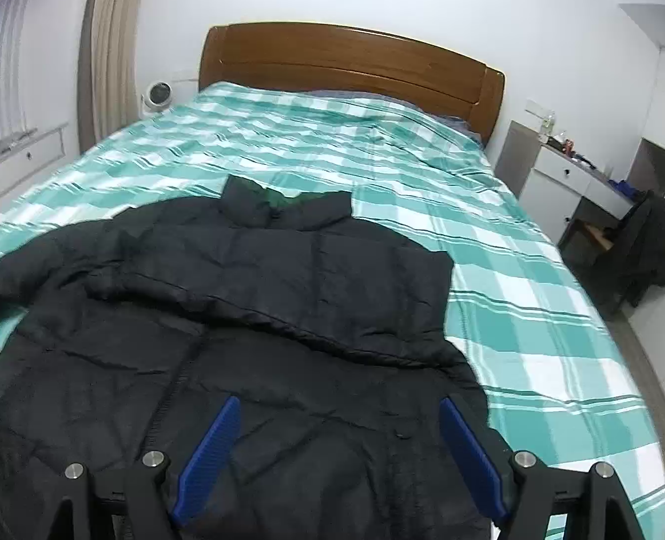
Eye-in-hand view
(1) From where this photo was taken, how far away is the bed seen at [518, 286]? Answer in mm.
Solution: 468 mm
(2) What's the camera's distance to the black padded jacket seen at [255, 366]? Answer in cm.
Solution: 23.4 cm
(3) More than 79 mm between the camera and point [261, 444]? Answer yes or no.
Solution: yes
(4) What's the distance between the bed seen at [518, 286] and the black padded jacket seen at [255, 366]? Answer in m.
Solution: 0.455 m
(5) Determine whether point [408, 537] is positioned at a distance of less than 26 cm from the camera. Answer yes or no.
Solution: yes
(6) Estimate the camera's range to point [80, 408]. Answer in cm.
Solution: 15.8 cm
